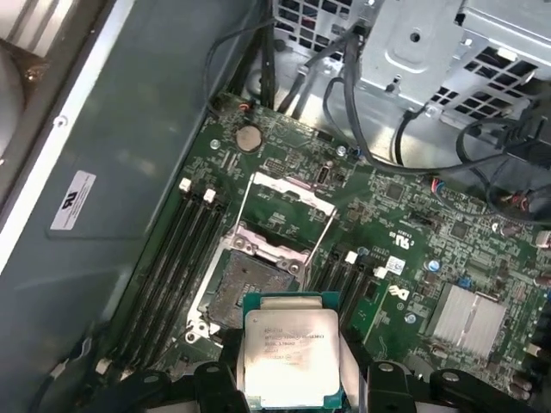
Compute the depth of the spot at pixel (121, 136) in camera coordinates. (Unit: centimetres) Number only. 17.8
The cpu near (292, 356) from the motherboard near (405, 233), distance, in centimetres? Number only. 15.5
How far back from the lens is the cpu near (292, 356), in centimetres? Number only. 15.3
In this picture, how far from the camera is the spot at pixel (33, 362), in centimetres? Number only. 19.3
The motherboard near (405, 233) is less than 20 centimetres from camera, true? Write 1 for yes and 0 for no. 0
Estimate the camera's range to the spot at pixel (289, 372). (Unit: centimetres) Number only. 15.3
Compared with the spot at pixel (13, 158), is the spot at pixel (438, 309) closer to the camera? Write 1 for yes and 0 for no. 0
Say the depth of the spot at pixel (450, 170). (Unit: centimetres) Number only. 25.6
